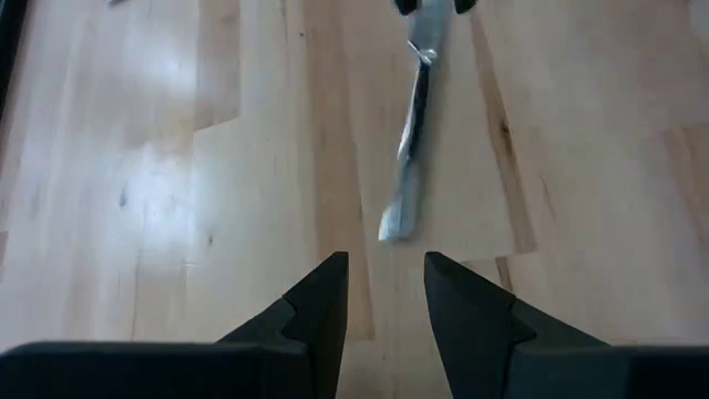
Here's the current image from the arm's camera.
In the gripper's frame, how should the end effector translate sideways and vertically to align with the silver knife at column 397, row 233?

1.2 cm to the right, 2.9 cm down

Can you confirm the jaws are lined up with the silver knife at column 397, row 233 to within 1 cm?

no

